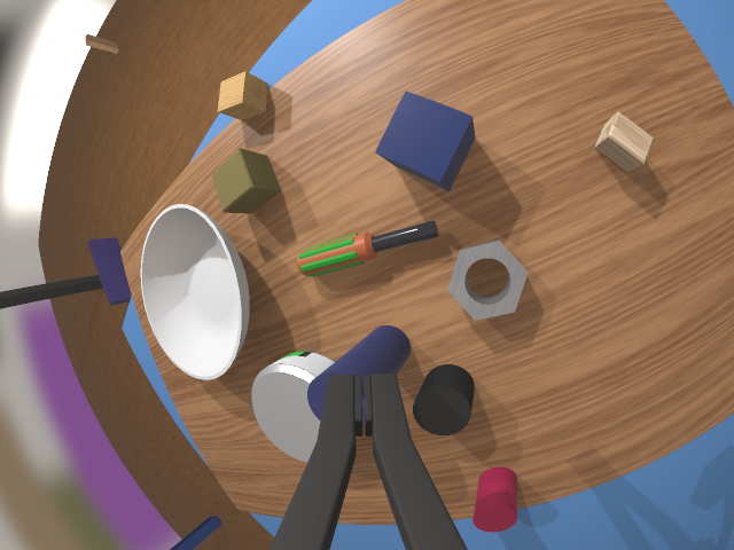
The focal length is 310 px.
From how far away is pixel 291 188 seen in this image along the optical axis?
0.699 feet

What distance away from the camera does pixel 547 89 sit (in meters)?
0.14

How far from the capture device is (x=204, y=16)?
1.14m

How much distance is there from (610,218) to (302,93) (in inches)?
8.83

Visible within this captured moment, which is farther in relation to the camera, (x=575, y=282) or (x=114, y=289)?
(x=114, y=289)

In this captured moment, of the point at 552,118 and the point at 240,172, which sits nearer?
the point at 552,118

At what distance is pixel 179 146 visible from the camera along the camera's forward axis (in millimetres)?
1268

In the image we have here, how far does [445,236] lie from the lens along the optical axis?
0.587 feet

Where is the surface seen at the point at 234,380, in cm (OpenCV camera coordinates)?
(-12.6, 10.1, 26.4)

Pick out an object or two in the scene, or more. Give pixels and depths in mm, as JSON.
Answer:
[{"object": "screwdriver", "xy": [359, 249], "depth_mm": 181}, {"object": "can", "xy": [289, 402], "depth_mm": 196}, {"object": "block", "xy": [428, 140], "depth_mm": 139}, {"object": "cylinder", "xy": [362, 361], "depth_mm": 144}, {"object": "nut", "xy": [493, 301], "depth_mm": 158}, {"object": "cap", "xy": [445, 400], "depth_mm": 159}]

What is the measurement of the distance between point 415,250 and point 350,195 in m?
0.06

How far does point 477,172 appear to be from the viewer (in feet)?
0.55

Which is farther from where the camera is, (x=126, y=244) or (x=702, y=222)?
(x=126, y=244)

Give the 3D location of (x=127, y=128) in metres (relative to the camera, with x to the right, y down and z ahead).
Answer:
(-1.606, -0.982, 1.484)

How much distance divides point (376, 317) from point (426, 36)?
0.20 metres

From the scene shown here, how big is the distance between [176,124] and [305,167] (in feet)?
5.22

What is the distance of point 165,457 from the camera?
1.85 m

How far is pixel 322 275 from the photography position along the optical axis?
213 millimetres
